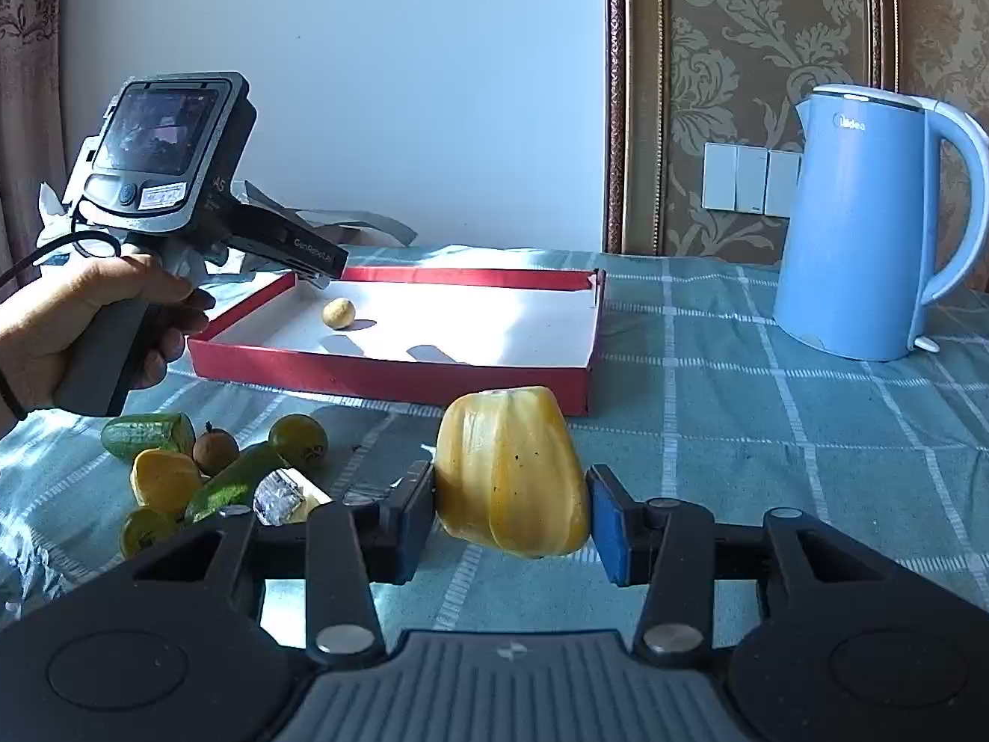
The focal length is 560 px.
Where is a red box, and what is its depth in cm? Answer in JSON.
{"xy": [395, 376], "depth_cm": 36.3}
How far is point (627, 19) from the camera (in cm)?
61.7
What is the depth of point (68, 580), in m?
0.203
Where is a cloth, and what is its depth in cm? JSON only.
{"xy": [814, 441], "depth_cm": 32.0}
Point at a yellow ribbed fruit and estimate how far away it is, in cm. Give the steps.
Pixel: (510, 471)
Endpoints: (503, 389), (516, 556)
Apparent size = sqrt((516 - 503)**2 + (556 - 389)**2) = 168 px
Real size ~ 4.0 cm
Distance from the camera = focal length * real size / apparent size = 560 * 4.0 / 168 = 13.3 cm
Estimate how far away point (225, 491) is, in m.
0.247
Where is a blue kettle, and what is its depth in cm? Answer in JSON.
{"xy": [881, 224], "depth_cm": 38.3}
